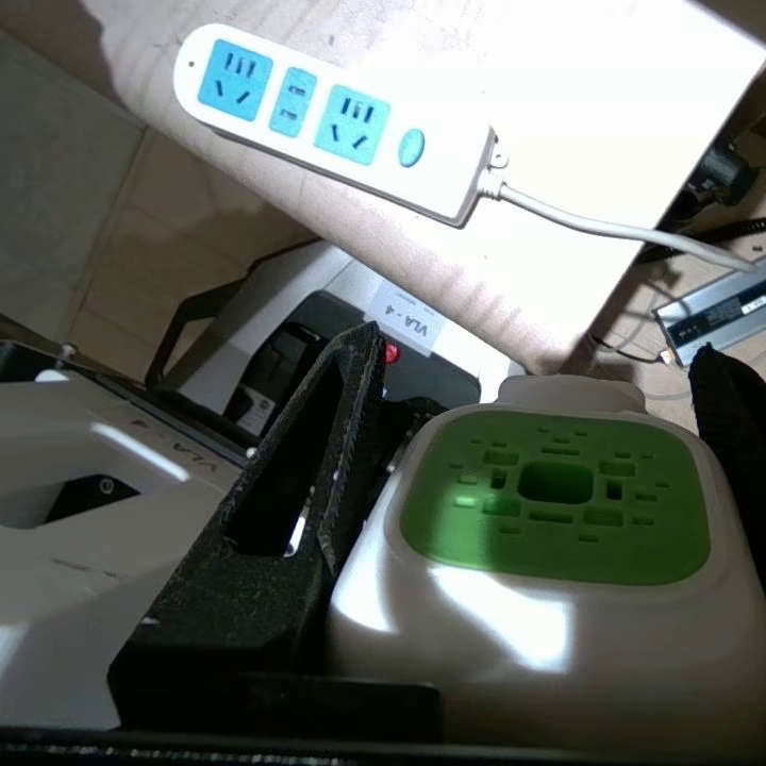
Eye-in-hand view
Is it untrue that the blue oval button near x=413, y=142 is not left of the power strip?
no

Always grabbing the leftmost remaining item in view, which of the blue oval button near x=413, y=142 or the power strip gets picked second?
the blue oval button

